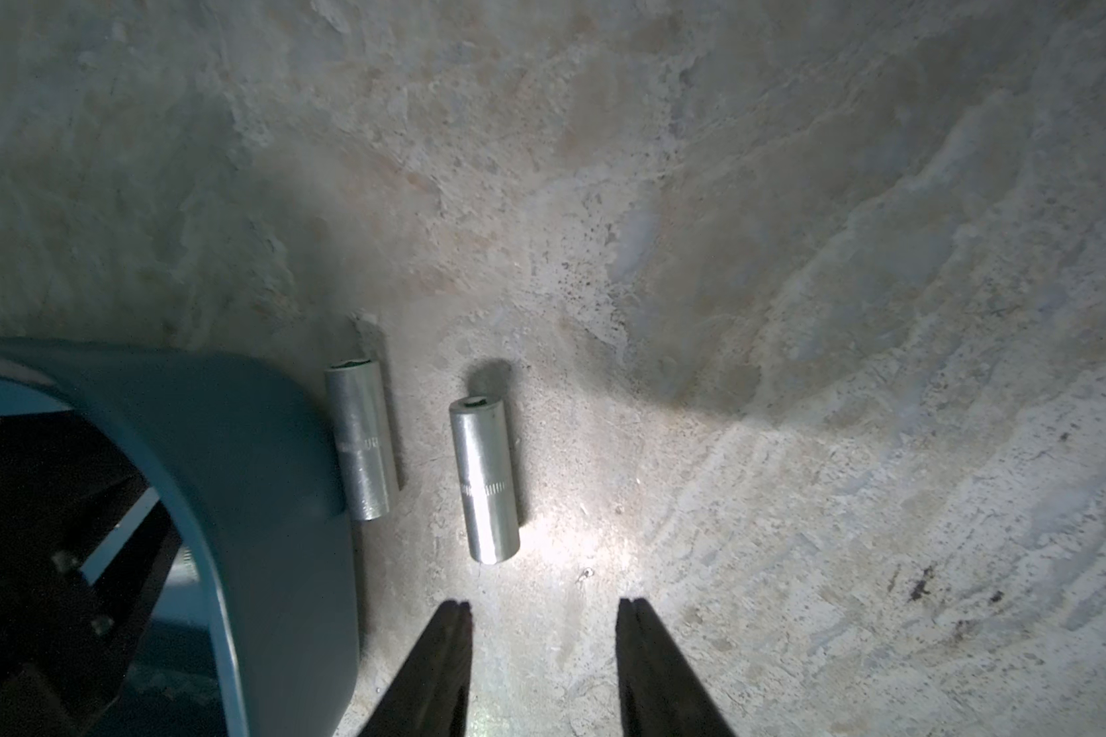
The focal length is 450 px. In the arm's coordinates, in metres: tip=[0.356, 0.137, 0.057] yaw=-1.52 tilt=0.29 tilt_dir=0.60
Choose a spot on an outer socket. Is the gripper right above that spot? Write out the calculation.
Outer socket: at (479, 425)
Where the gripper would land: (559, 500)
Gap right in the picture: about -0.023 m
Gap up in the picture: about 0.028 m
Picture right, in the arm's axes = (cos(yaw), sin(yaw)) = (cos(-1.52), sin(-1.52)) = (0.051, -0.999)
Picture up, in the arm's axes = (-sin(yaw), cos(yaw)) = (0.999, 0.051)
Move = gap right * picture right + gap up * picture up = -0.023 * (0.051, -0.999) + 0.028 * (0.999, 0.051) = (0.027, 0.024) m
Target = tip + move = (0.356, 0.137) + (0.027, 0.024) = (0.383, 0.161) m
Length of the move = sqrt(0.027^2 + 0.024^2) = 0.036 m
Lined up (within 0.02 m)? 0.036 >= 0.02, so no
